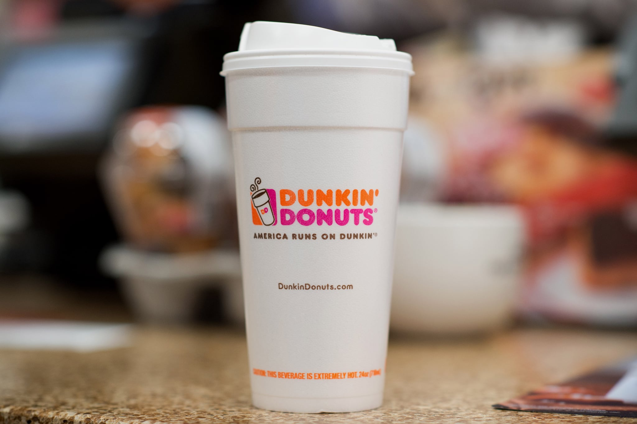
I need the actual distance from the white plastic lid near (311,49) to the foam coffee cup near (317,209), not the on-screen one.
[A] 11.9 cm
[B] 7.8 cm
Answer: [B]
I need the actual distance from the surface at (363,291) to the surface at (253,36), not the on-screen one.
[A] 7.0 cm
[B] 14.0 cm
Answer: [B]
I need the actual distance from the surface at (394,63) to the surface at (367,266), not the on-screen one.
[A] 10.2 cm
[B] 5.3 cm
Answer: [A]
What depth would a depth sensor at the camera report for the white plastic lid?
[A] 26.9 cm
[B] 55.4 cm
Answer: [B]
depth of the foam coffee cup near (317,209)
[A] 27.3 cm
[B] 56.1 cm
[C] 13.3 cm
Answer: [B]
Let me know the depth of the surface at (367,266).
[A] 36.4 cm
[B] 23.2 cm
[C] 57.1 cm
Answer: [C]
